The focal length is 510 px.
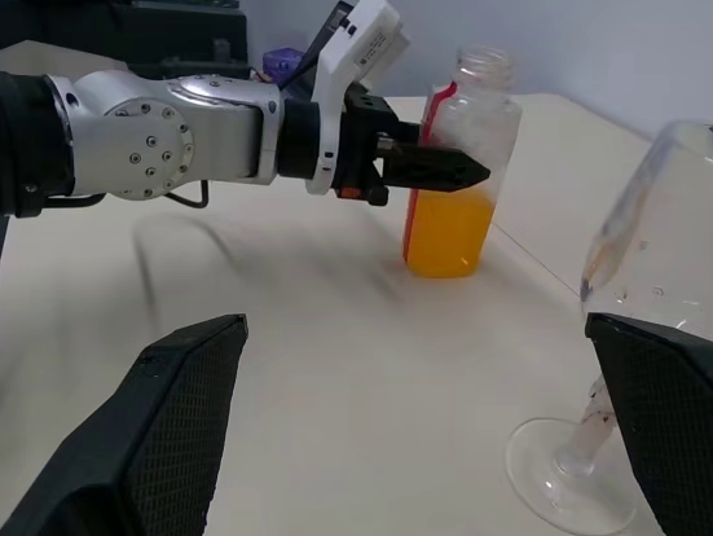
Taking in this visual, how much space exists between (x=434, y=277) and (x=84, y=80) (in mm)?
251

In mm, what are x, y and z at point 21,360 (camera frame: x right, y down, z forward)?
(-183, 51, 279)

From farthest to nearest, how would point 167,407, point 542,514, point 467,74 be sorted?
point 467,74 > point 542,514 > point 167,407

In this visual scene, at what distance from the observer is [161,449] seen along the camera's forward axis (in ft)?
0.21

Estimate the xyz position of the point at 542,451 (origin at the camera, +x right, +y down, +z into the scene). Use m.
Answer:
(0.097, 0.096, 0.260)

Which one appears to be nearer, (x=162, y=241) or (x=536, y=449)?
(x=536, y=449)

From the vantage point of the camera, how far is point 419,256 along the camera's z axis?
37.6cm

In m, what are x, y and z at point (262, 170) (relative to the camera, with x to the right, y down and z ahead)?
(-0.056, -0.058, 0.310)

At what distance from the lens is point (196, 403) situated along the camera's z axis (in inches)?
3.03

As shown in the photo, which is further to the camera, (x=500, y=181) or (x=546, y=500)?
(x=500, y=181)

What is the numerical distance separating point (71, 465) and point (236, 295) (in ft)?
0.94

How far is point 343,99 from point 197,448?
260mm

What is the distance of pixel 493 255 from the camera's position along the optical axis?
1.362 ft

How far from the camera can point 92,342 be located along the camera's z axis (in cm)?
29.5

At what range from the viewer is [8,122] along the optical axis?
0.23m

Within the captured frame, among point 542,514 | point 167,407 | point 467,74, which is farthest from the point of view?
point 467,74

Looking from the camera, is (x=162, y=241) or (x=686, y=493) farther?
(x=162, y=241)

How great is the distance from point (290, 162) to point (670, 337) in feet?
0.85

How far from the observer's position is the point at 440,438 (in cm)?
26.2

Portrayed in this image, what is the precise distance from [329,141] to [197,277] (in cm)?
13.3

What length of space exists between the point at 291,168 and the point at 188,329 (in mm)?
235

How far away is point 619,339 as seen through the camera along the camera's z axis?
9.2 centimetres

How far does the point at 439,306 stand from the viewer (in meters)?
0.35
